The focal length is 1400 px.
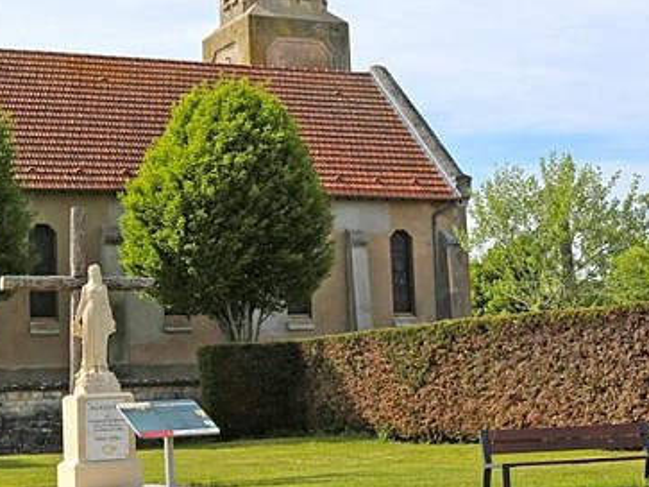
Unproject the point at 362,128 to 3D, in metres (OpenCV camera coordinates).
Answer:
(1.23, -3.77, 45.76)

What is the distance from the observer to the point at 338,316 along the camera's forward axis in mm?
42897

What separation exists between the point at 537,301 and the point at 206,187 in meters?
20.4

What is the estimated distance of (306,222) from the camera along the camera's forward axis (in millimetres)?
38071

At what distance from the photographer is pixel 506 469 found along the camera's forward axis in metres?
17.8

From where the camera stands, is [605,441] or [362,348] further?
[362,348]

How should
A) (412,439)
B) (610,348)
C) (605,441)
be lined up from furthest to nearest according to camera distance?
(412,439), (610,348), (605,441)

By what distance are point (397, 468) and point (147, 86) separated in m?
23.3

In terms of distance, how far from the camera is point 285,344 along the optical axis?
3555cm

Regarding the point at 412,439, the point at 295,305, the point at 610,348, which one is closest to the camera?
the point at 610,348

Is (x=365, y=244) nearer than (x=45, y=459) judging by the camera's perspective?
No

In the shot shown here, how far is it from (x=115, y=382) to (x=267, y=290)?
15106 millimetres

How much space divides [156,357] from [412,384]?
38.5 ft

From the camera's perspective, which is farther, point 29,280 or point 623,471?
point 29,280

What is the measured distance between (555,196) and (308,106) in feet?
44.7

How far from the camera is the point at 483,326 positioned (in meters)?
28.6

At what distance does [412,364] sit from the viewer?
30472mm

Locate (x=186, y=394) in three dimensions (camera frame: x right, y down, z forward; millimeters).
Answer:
(-3515, 3852, 35867)

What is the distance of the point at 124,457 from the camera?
2234 cm

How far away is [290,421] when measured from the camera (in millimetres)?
35311

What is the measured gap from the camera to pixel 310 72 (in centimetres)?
4707

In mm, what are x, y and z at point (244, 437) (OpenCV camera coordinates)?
(-1999, 4807, 34947)

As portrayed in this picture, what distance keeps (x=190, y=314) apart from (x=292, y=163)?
4.98m
